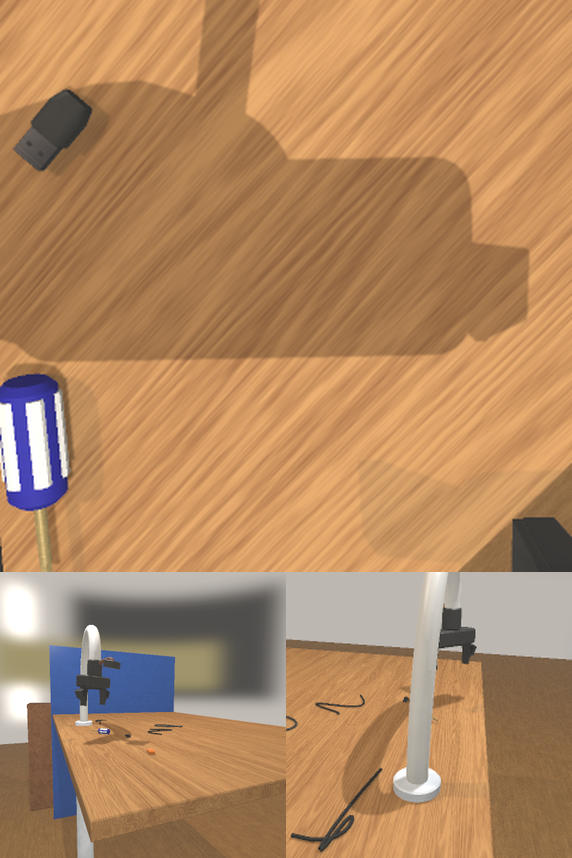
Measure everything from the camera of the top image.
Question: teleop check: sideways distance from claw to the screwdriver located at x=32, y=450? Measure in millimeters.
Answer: 97 mm to the left

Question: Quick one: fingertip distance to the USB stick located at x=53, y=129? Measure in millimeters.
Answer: roughly 171 mm

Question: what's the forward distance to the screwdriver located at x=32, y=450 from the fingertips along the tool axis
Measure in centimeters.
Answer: roughly 10.3 cm

